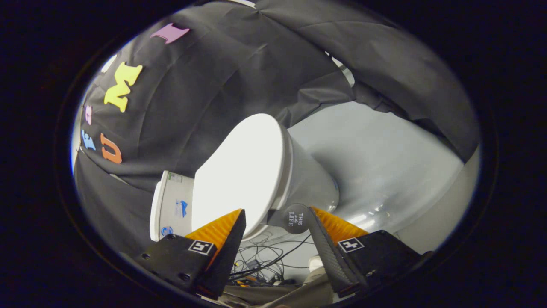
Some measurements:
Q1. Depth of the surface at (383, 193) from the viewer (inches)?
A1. Approx. 14.6 in

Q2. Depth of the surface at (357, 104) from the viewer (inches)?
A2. Approx. 24.9 in

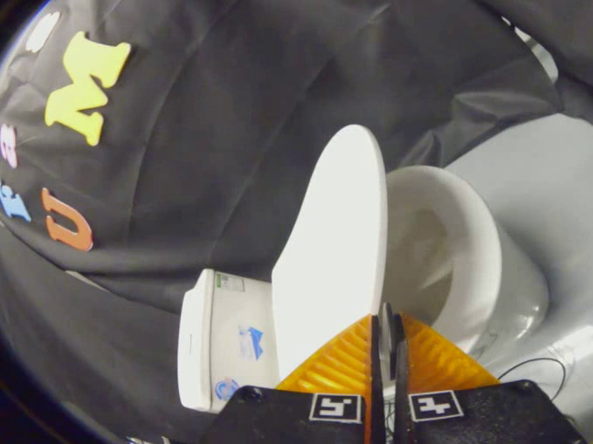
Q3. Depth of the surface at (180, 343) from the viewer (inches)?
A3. Approx. 23.4 in

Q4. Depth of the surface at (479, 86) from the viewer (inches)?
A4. Approx. 25.4 in

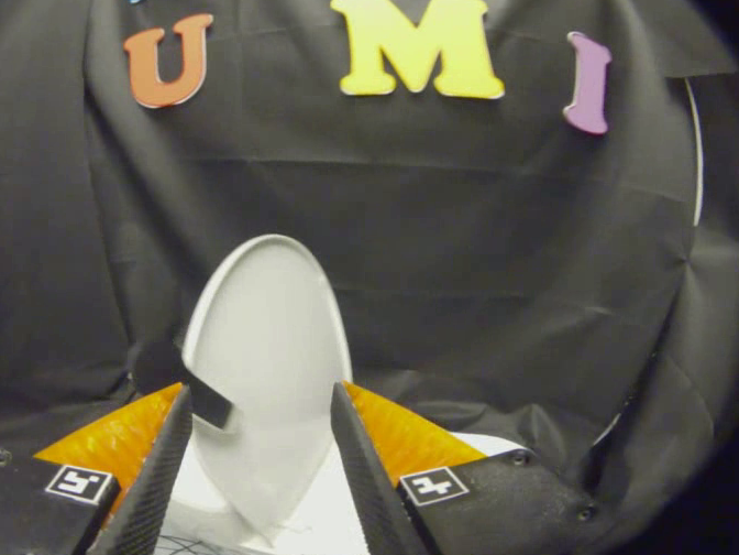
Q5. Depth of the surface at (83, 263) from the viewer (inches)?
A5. Approx. 33.3 in

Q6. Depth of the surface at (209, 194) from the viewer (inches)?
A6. Approx. 37.9 in

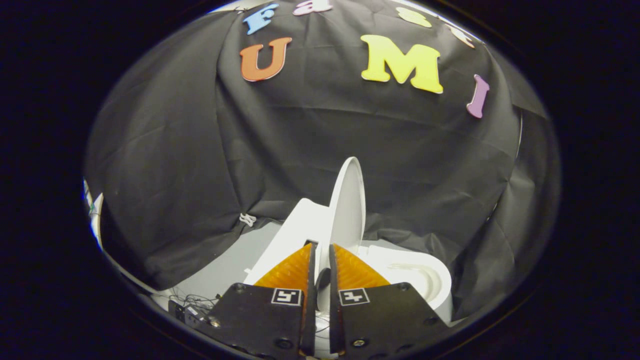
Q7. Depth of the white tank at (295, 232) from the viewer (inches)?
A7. Approx. 15.4 in

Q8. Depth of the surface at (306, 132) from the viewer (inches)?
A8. Approx. 33.7 in

